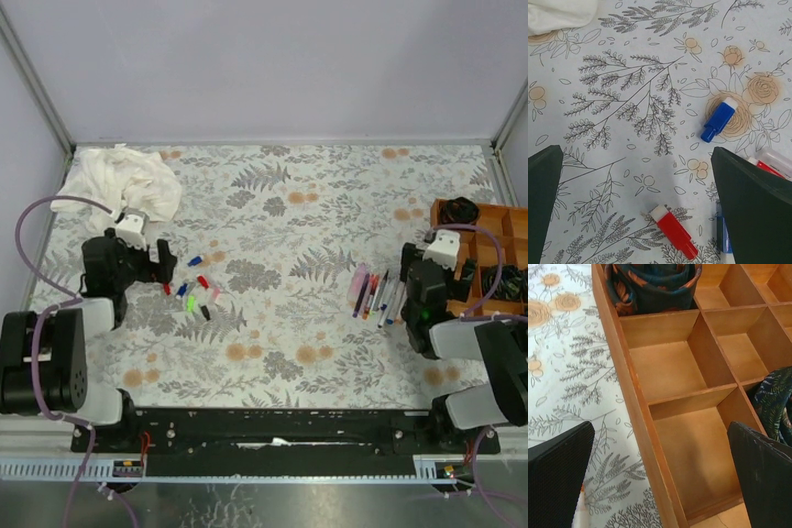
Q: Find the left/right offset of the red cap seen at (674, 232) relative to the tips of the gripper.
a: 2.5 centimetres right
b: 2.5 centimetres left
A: a
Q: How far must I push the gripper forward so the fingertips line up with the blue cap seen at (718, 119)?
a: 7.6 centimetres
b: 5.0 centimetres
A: b
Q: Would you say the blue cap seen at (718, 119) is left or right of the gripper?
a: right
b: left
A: a
